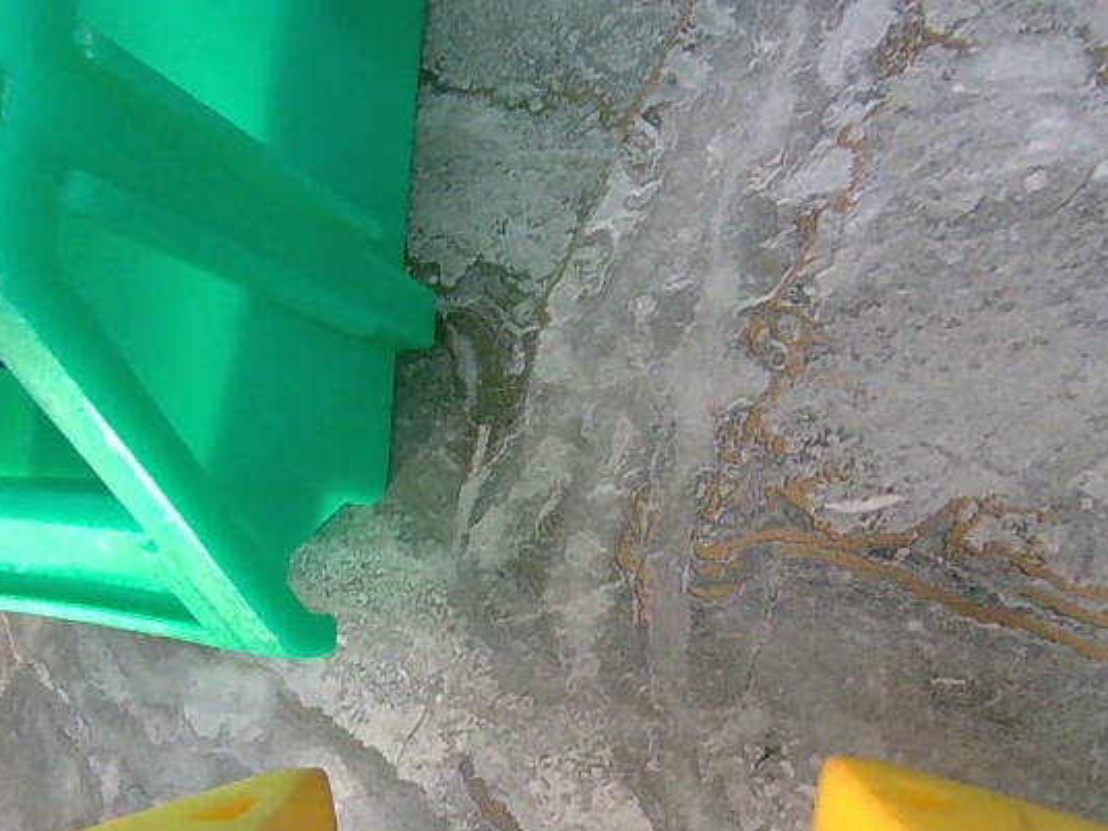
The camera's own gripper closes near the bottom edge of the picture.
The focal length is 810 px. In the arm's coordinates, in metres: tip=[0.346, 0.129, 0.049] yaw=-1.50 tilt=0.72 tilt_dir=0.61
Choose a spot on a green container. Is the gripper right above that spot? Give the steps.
Green container: at (166, 222)
Where the gripper would land: (663, 759)
Gap right in the picture ≈ -0.033 m
Gap up in the picture ≈ 0.066 m
Picture right, in the arm's axes = (cos(yaw), sin(yaw)) = (cos(-1.50), sin(-1.50)) = (0.071, -0.997)
Picture up, in the arm's axes = (-sin(yaw), cos(yaw)) = (0.997, 0.071)
Move = gap right · picture right + gap up · picture up = -0.033 · (0.071, -0.997) + 0.066 · (0.997, 0.071) = (0.063, 0.038) m
Goal = tip + move = (0.346, 0.129) + (0.063, 0.038) = (0.409, 0.167) m
Length of the move = √(0.063² + 0.038²) = 0.074 m
Lined up (within 0.02 m)? 0.074 ≥ 0.02, so no
